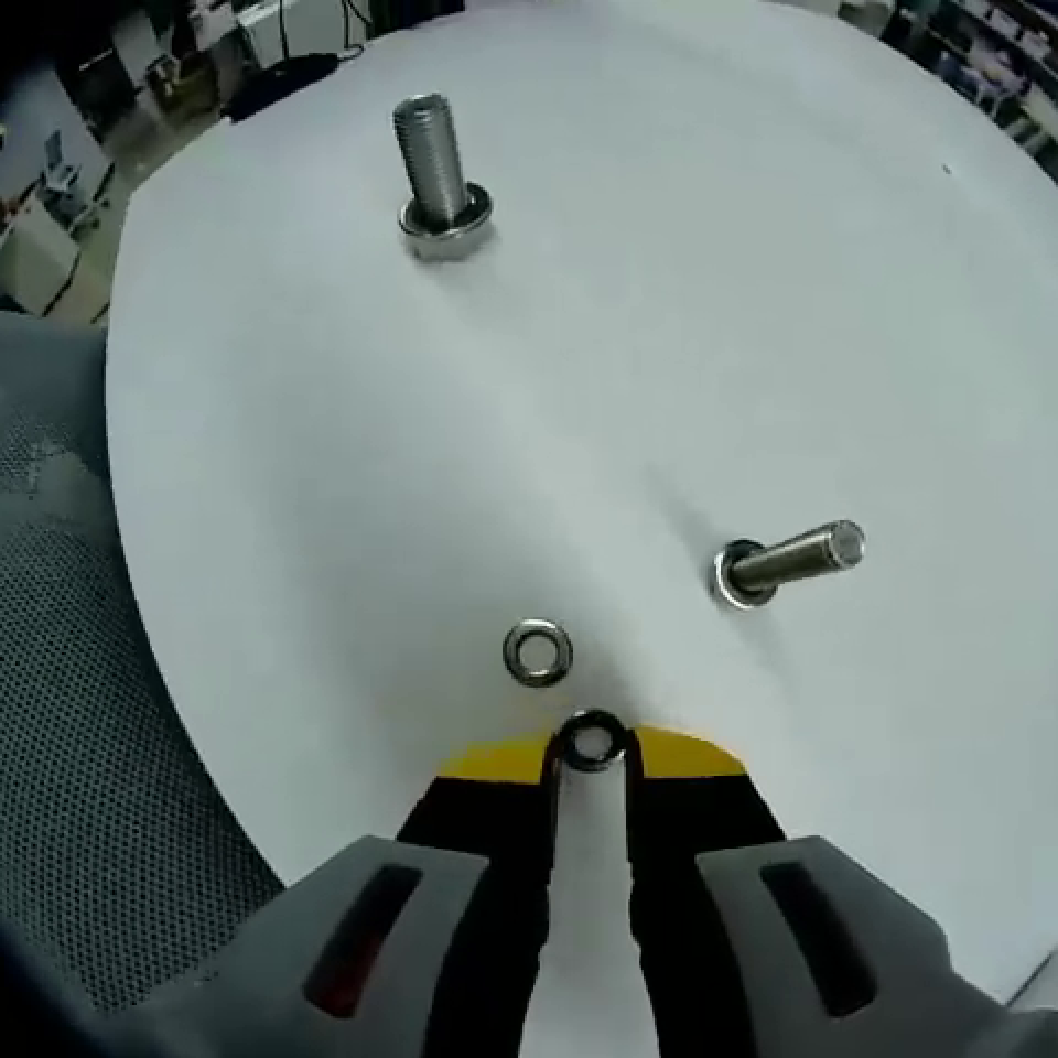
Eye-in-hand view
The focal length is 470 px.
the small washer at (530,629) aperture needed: 0.019 meters
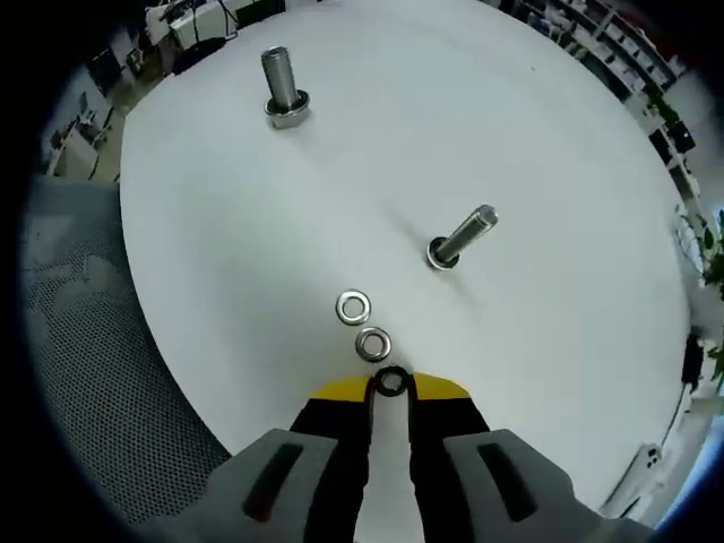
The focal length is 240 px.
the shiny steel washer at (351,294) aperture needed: 0.018 meters
